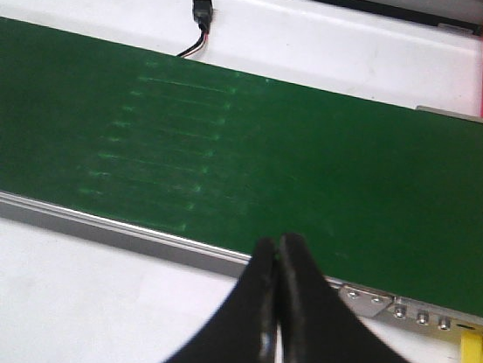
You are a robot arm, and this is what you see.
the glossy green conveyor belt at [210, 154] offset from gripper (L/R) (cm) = 5 left
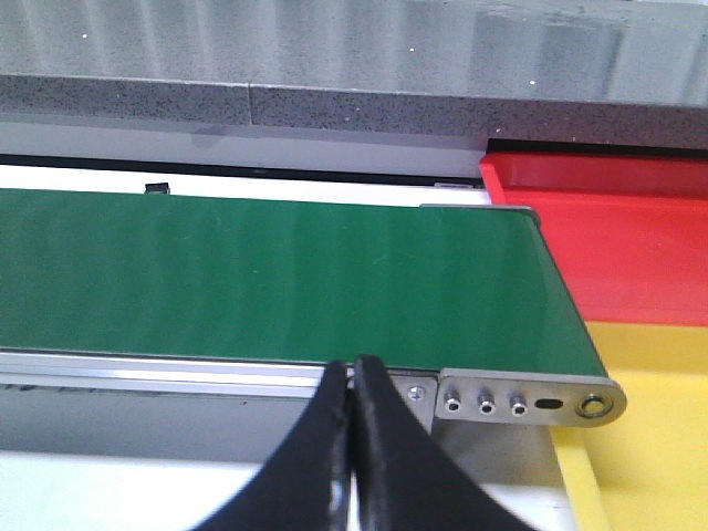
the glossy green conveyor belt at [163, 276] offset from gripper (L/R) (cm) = 10 left
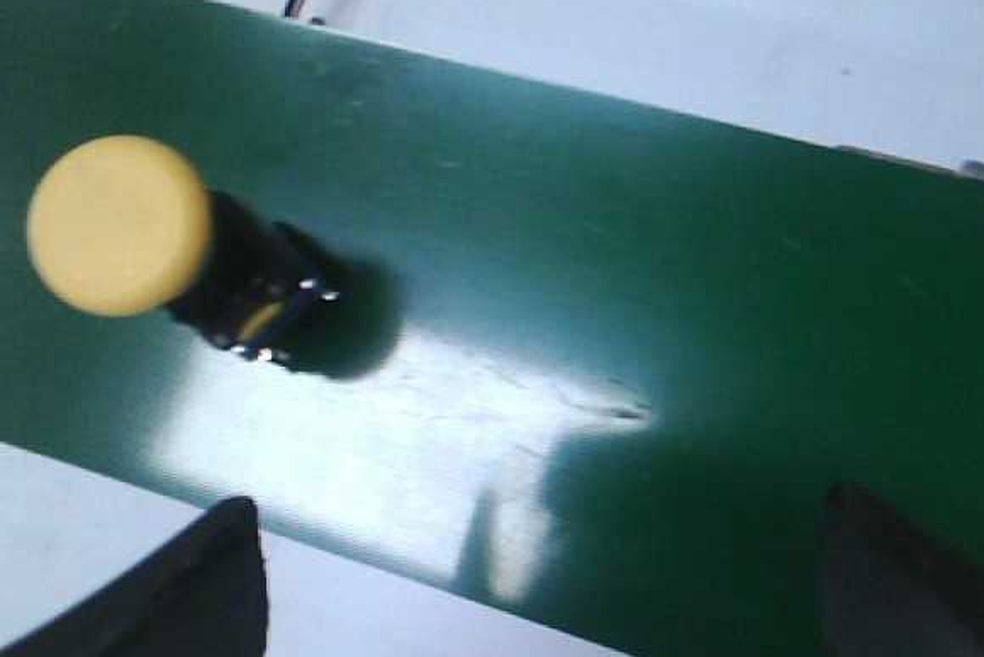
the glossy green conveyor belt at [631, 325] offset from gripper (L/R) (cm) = 2 right
